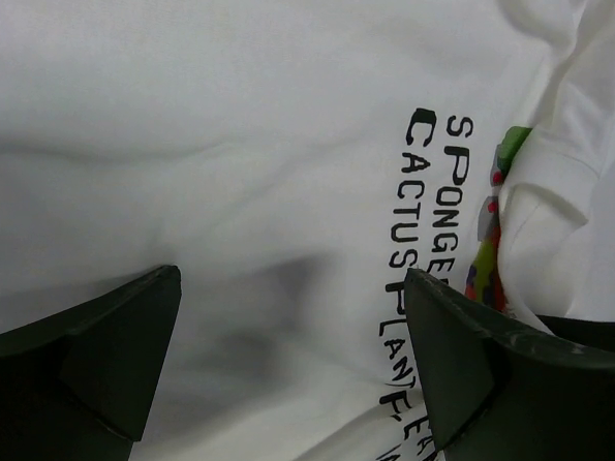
<question>The point at [421, 247] is further than the point at [315, 279] by how much, in inches? Number only.</question>
<answer>1.3</answer>
<question>The point at [360, 380] is further than the point at [326, 143] by how much, in inches? Number only.</question>
<answer>1.9</answer>
<question>The point at [287, 121] is further than the point at [99, 411] by how much, in inches? Number only.</question>
<answer>2.5</answer>
<question>How far off is the point at [298, 38] from whoever took this picture, in inches? Number only.</question>
<answer>6.0</answer>
<question>Any idea how far the point at [326, 143] is from the point at [315, 279], in inches? Number only.</question>
<answer>2.4</answer>
<question>what is distance between the point at [99, 411] and the point at [421, 247]
(Unit: inches) Number only.</question>
<answer>6.7</answer>
